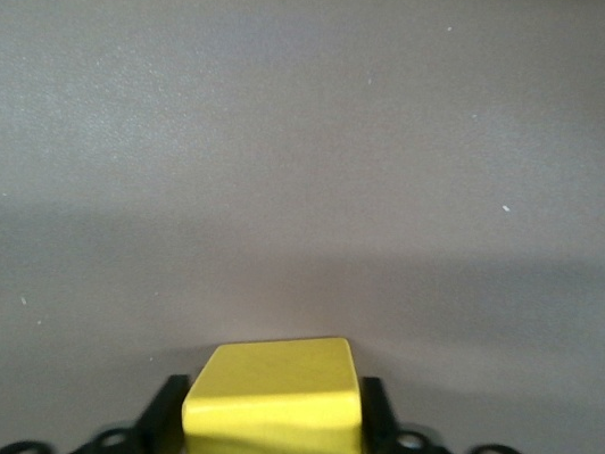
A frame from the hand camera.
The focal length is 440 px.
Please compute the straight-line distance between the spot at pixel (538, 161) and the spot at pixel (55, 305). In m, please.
~0.185 meters
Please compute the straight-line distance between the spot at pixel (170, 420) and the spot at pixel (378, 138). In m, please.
~0.117 meters
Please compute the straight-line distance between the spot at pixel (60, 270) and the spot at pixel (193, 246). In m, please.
~0.051 meters
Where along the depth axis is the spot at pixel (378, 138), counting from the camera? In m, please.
~0.158 meters
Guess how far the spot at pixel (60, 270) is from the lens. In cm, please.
~16.3 centimeters
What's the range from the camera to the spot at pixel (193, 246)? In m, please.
~0.161 meters
